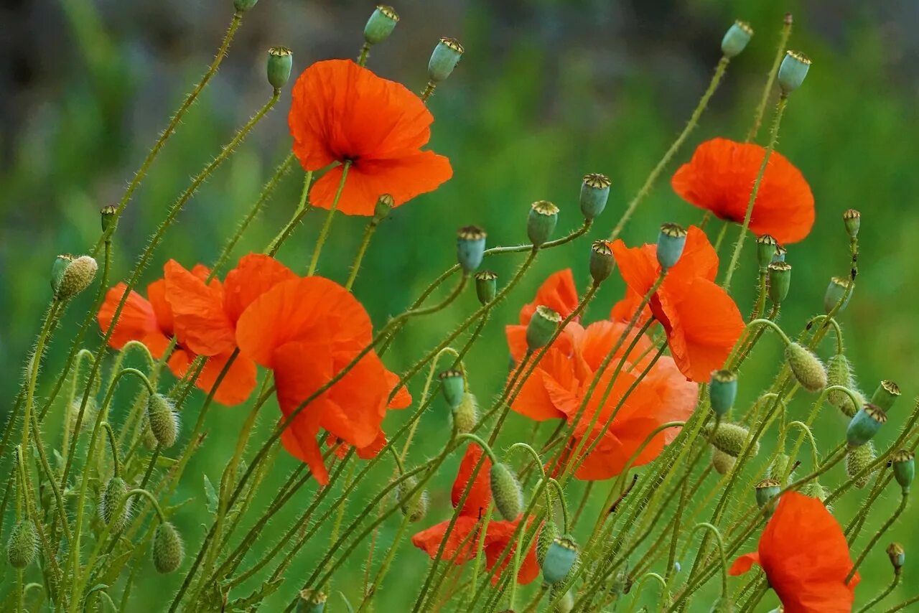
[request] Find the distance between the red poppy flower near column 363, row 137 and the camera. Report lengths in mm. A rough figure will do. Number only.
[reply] 694
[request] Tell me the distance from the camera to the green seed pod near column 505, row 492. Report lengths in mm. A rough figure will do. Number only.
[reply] 617
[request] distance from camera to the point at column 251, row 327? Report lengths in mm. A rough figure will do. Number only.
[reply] 608
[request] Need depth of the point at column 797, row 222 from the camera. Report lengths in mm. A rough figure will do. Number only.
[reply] 782
